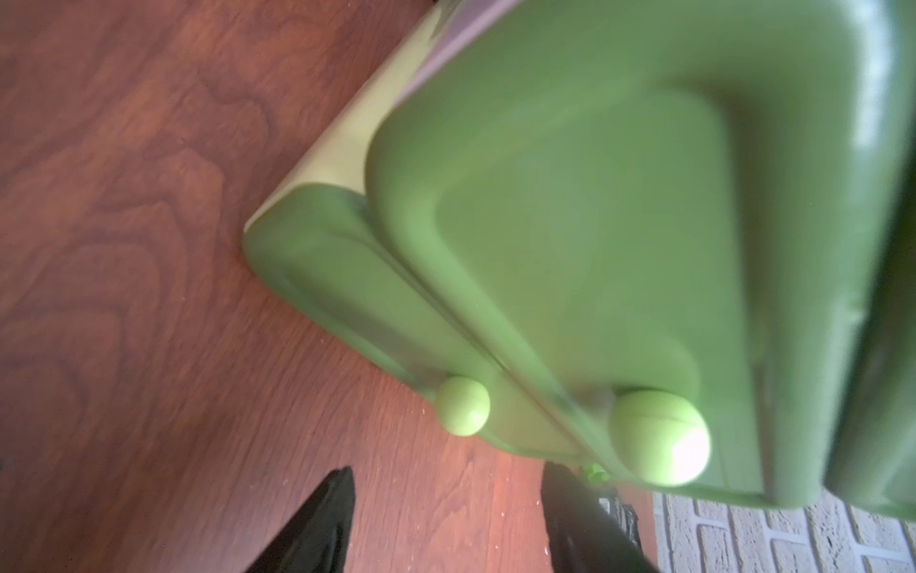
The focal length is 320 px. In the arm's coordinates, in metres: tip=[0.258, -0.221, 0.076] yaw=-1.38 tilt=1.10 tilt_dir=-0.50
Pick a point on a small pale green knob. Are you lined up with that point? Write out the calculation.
Small pale green knob: pixel (660, 432)
Where the gripper would land, going straight down: (337, 450)
Offset right in the image ≈ 0.014 m
Offset up in the image ≈ 0.013 m
Image right, in the arm's axes = (cos(yaw), sin(yaw)) = (cos(-1.38), sin(-1.38)) = (0.190, -0.982)
Image up, in the arm's axes = (-sin(yaw), cos(yaw)) = (0.982, 0.190)
Move = offset right × image right + offset up × image up = 0.014 × (0.190, -0.982) + 0.013 × (0.982, 0.190) = (0.015, -0.011) m
Goal = tip + move = (0.258, -0.221) + (0.015, -0.011) = (0.273, -0.232) m
Distance to move = √(0.015² + (-0.011)²) = 0.019 m
Lined up (within 0.02 m)? 0.019 < 0.02, so yes
